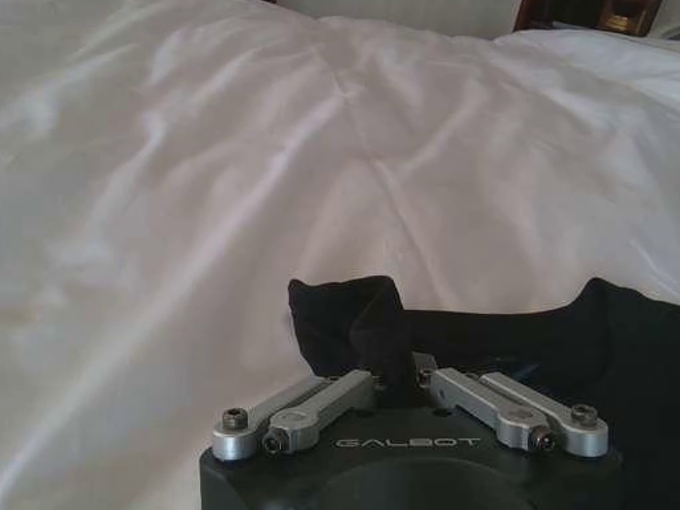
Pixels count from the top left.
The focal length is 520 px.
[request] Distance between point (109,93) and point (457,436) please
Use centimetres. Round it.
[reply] Approximately 49 centimetres.
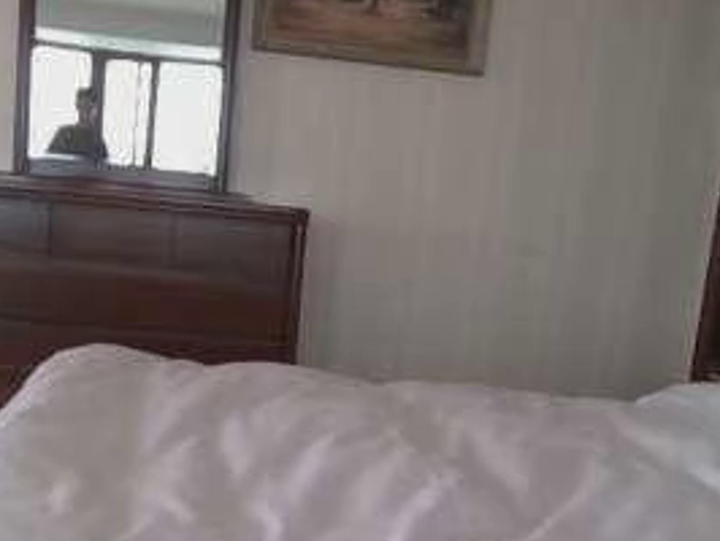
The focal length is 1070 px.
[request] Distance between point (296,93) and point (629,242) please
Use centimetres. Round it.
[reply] Approximately 132 centimetres.
